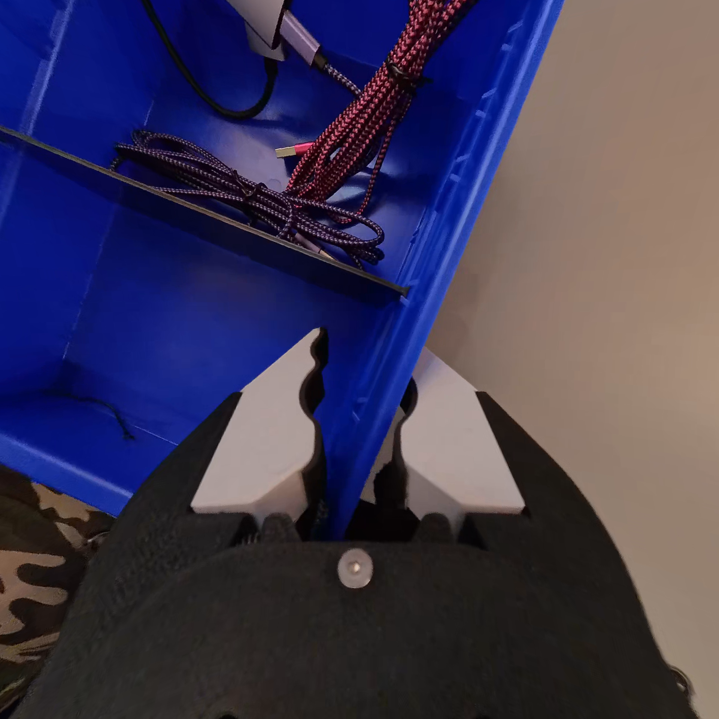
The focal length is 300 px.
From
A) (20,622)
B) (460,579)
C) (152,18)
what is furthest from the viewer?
(20,622)

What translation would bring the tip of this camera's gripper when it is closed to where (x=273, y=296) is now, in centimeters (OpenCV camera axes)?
(-5.3, -2.4, 3.4)

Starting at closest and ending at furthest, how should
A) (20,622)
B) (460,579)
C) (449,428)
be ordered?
(460,579), (449,428), (20,622)

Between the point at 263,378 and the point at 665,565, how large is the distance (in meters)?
0.255

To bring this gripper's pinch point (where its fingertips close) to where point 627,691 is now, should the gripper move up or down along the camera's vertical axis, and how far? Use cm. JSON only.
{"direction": "down", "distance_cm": 5.7}

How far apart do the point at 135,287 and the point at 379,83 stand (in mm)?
178

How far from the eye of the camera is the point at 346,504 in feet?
0.342

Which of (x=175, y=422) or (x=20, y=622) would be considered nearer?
(x=175, y=422)

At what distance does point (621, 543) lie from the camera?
181 mm

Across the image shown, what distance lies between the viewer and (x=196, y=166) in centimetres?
16.7

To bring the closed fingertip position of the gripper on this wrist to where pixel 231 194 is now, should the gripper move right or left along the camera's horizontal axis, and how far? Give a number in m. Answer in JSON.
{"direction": "left", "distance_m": 0.069}

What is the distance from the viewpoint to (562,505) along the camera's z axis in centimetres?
6.3

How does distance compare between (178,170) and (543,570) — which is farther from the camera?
(178,170)

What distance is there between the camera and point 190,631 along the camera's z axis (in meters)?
0.042

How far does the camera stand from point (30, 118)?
142mm

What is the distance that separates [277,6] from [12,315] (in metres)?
0.201

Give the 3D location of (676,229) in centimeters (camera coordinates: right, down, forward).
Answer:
(18.2, -7.5, 17.3)

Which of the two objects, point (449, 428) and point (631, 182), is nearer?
point (449, 428)

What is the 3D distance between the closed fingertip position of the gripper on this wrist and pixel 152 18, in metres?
0.199

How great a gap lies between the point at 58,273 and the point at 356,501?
21.3 cm

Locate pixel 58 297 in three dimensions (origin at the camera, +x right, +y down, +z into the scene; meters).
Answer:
(-0.180, -0.037, 0.180)

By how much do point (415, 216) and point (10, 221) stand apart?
0.686 ft

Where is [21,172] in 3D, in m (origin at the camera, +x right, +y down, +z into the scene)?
(-0.164, -0.091, 0.146)

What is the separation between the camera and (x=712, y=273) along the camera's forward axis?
0.566 feet

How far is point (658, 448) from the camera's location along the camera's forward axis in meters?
0.177

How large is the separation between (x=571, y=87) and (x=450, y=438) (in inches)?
8.89

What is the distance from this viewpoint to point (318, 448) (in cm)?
7.5
